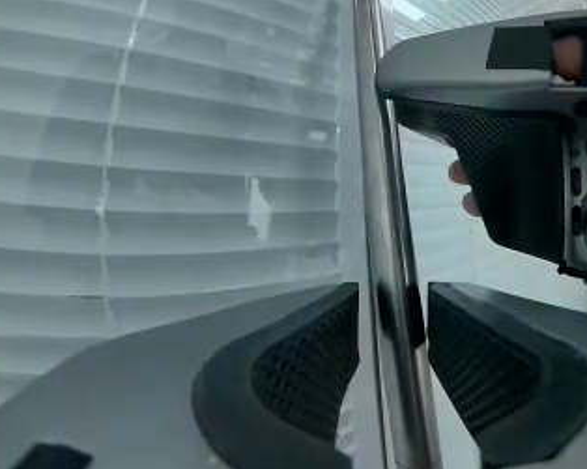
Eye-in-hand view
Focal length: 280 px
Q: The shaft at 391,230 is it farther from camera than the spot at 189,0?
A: no
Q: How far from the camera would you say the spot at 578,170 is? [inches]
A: 3.1 inches
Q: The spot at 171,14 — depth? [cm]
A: 15.2 centimeters
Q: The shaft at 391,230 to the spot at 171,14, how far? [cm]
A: 18.9 centimeters
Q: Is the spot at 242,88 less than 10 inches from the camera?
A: yes
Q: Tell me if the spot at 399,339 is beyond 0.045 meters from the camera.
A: yes
